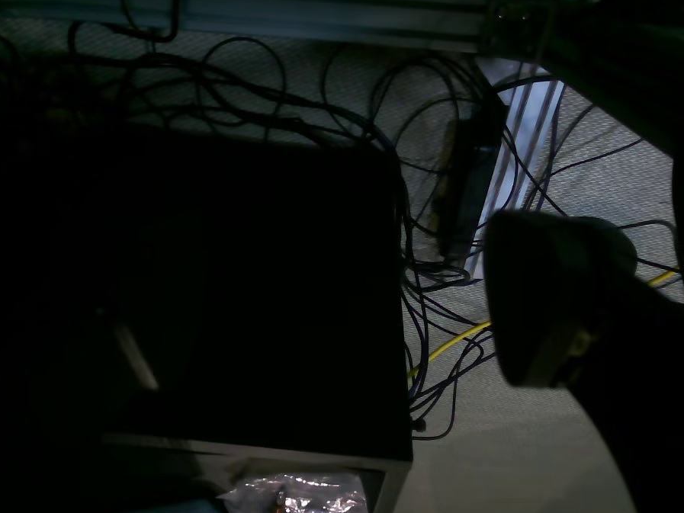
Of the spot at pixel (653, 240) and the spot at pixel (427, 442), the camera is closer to the spot at pixel (653, 240).
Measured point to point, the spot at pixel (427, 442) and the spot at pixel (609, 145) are 813 millimetres apart.
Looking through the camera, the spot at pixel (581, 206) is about 681 millimetres away.
